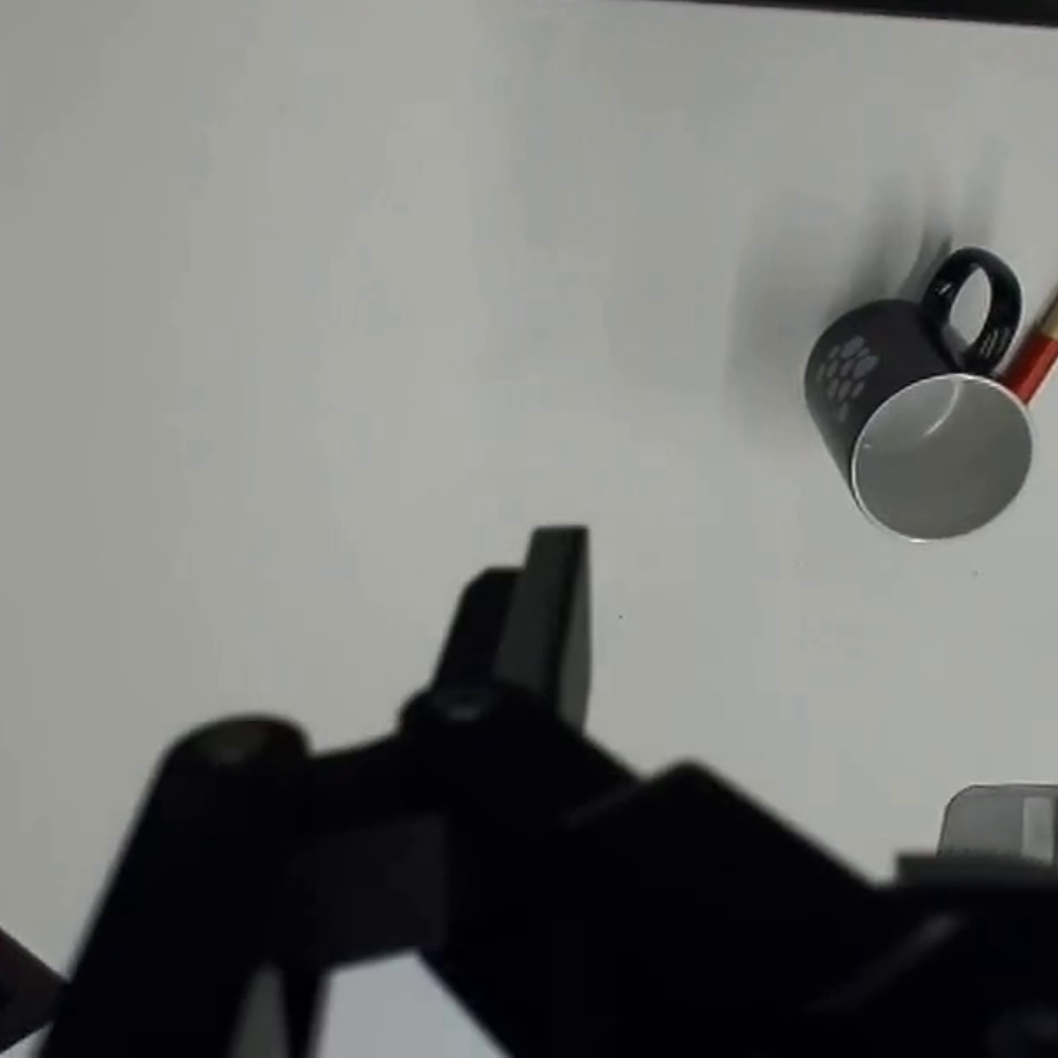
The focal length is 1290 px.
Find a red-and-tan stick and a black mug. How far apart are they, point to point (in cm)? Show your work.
Red-and-tan stick: at (1050, 335), depth: about 64.5 cm
Black mug: at (925, 428), depth: about 63.4 cm
Gap in the image plane: about 8.0 cm
Depth gap = 64.5 - 63.4 = 1.1 cm
Distance = sqrt(gap in the image plane^2 + depth gap^2) = sqrt(8.0^2 + 1.1^2) = 8.1 cm
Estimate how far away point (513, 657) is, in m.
0.129
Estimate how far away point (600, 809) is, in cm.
9.7
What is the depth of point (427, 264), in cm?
60.8
